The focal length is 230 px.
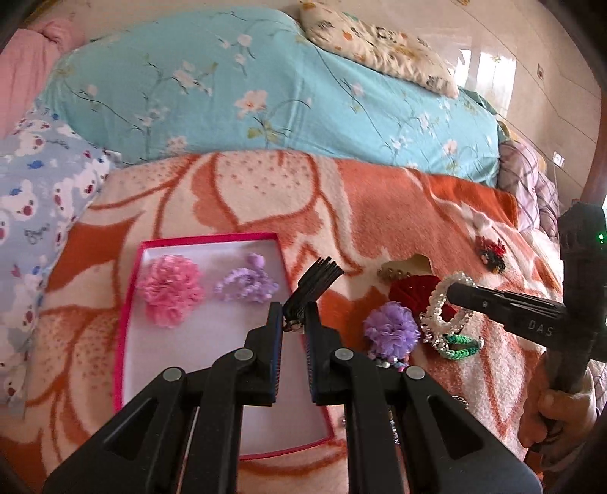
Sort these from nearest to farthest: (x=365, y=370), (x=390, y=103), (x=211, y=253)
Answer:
1. (x=365, y=370)
2. (x=211, y=253)
3. (x=390, y=103)

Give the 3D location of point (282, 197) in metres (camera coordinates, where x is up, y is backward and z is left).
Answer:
(0.096, -0.436, 0.017)

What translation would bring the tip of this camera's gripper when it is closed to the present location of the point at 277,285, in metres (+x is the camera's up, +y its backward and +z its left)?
(-0.011, -0.157, 0.018)

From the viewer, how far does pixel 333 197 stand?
0.46 m

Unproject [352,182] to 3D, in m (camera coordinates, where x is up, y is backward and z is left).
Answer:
(0.139, -0.471, -0.128)

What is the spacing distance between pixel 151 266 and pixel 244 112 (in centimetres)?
33.8

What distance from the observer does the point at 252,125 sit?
42.7cm

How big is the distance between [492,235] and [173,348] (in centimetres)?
71.3

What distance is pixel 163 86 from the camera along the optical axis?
0.32 m

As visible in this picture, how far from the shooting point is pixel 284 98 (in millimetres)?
399

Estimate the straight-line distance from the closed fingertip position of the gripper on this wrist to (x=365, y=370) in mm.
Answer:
67

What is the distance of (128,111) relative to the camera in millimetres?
334

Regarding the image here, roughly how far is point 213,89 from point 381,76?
0.38 metres

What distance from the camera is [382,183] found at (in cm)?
49.6

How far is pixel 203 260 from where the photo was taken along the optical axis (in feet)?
1.06

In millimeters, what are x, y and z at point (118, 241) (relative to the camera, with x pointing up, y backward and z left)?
(11, -317, 294)

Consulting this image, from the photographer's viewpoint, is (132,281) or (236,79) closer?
(132,281)

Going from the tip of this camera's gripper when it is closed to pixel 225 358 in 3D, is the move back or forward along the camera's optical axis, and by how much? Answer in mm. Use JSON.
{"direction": "back", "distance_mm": 55}

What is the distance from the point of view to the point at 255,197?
42.7cm

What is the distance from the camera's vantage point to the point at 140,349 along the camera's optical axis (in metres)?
0.22

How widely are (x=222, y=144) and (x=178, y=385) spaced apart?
0.47 meters

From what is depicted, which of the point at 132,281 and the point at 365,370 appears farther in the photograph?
the point at 132,281

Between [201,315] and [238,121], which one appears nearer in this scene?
[201,315]

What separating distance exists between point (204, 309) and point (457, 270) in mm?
429

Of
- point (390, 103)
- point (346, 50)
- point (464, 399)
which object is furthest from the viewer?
point (390, 103)

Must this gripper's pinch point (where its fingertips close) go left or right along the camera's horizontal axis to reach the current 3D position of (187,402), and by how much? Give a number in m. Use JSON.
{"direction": "left", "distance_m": 0.036}

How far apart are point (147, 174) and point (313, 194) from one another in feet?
1.13
